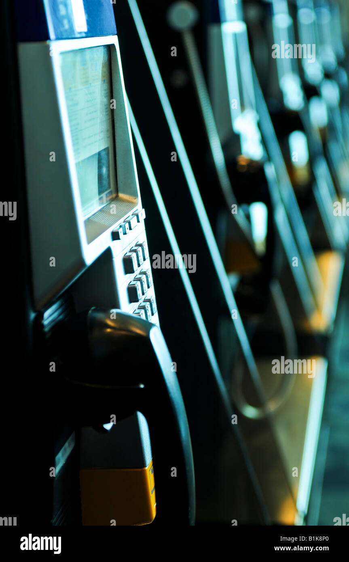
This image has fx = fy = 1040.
What distance is the yellow panel at [118, 495] from the camera at?
Answer:
86.7 centimeters
In terms of distance from the camera, does pixel [29, 43] exceed pixel [130, 33]? Yes or no?
Answer:
no
In three-dimensional space, how far apart are the yellow panel at [118, 495] and the black telephone handset at [129, 387]?
Answer:
13.5 centimeters
Checking: how far is the black telephone handset at [129, 387] from my camera right now?
Answer:
77.7 centimeters
Depth estimate for pixel [111, 246], please.
Answer:
81.5 centimeters
Could you estimate how far pixel [64, 402] is from the camera?
Answer:
77.5 centimeters
